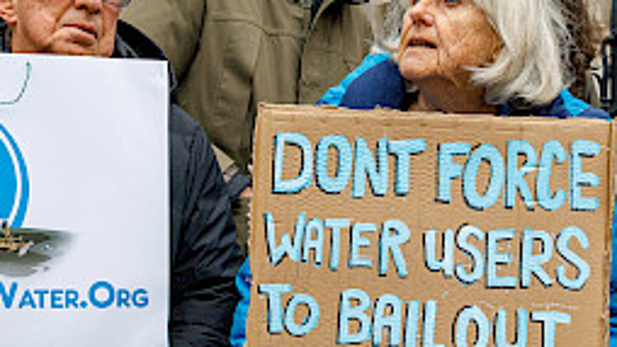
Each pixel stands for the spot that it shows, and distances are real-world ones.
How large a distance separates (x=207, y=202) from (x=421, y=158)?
541 millimetres

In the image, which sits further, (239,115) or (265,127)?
(239,115)

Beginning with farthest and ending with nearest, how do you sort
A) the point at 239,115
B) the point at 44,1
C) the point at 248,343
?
1. the point at 239,115
2. the point at 44,1
3. the point at 248,343

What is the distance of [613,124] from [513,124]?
185mm

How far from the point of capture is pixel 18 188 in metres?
2.35

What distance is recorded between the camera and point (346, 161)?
2260 millimetres

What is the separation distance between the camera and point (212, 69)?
3464 millimetres

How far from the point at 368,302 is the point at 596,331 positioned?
414mm

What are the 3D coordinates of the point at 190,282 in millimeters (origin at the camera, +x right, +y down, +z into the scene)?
(-240, 224, 2557)

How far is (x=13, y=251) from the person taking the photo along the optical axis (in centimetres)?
234

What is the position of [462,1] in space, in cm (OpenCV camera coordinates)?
(30, -34, 244)

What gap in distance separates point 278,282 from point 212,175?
0.47 metres

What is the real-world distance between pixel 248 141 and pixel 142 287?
108cm

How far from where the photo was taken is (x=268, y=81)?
347 centimetres

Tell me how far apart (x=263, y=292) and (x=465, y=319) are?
36cm

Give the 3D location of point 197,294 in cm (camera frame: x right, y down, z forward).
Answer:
(-23, 25, 257)

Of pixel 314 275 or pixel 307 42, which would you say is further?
pixel 307 42

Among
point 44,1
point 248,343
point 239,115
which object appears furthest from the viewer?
point 239,115

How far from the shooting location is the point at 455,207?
88.4 inches

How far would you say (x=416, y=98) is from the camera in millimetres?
2615

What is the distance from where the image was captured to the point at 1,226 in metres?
2.34

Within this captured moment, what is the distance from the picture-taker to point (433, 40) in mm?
2440
